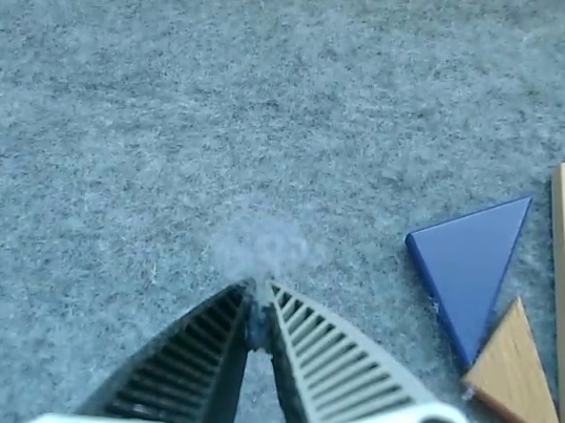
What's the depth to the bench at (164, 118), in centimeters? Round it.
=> About 20 centimeters
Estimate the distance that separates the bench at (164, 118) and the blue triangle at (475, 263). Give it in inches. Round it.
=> About 5 inches
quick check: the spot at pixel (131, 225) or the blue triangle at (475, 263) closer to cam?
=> The blue triangle at (475, 263)
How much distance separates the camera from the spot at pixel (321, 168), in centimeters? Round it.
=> About 19 centimeters
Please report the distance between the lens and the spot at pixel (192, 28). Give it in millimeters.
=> About 221 millimeters
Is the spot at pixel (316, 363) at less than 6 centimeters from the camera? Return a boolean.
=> False
